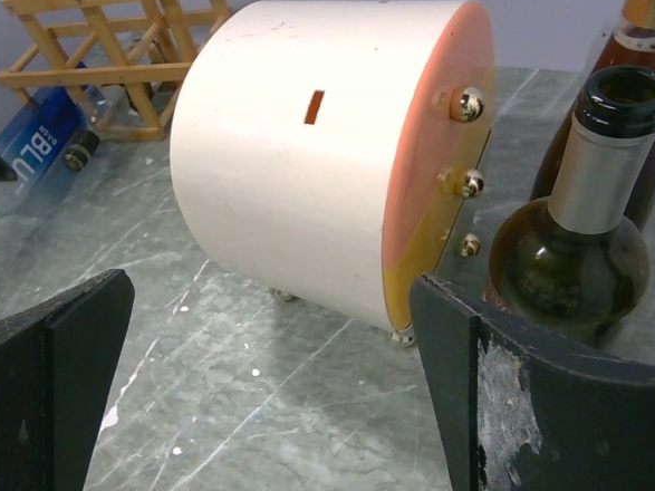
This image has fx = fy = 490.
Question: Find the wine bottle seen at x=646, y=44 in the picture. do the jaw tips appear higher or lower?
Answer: Lower

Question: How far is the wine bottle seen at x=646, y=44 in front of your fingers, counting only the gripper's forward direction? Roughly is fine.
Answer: Approx. 133 millimetres

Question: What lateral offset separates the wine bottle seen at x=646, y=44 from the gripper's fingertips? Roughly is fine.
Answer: Right 178 millimetres

